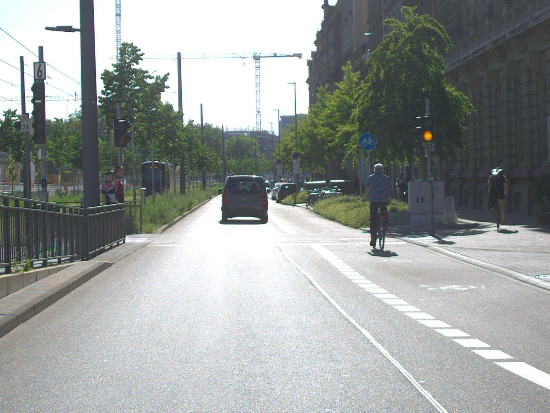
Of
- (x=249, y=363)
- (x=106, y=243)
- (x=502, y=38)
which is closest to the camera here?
(x=249, y=363)

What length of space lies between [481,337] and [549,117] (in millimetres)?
30493

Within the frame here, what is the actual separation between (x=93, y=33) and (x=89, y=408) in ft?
56.5

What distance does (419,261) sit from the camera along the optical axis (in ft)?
70.0

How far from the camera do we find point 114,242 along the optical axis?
79.7 ft

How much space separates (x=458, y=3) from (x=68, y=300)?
45.8 meters

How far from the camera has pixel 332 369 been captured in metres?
9.42

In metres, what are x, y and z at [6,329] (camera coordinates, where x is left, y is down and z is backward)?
(2.50, 1.13, -10.94)

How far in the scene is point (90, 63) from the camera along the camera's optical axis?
2391 centimetres

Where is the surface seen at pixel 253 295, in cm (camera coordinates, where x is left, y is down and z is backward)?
(28, 113, -1519)

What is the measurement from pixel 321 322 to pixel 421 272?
652 centimetres

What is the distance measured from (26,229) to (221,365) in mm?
6415

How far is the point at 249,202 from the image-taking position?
44188 millimetres

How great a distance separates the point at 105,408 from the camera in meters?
7.76

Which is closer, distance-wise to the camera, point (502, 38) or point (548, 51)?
point (548, 51)

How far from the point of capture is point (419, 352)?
34.1ft

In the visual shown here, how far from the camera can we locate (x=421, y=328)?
12.1 m

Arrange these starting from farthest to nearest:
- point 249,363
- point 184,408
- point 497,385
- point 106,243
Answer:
point 106,243 → point 249,363 → point 497,385 → point 184,408

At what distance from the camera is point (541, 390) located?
28.4 ft

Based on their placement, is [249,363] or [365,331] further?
[365,331]

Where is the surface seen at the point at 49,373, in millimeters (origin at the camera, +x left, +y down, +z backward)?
(1760, 1295, -9174)

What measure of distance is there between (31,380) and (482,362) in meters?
3.68

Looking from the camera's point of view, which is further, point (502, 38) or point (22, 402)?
point (502, 38)
